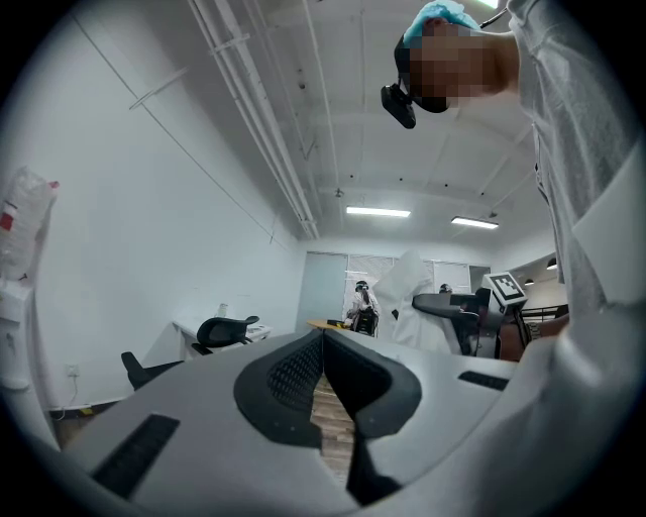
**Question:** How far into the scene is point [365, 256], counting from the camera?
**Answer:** 380 cm

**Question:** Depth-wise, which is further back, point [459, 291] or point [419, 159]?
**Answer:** point [459, 291]

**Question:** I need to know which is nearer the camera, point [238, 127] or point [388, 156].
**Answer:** point [238, 127]

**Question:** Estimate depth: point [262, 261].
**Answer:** 248 cm

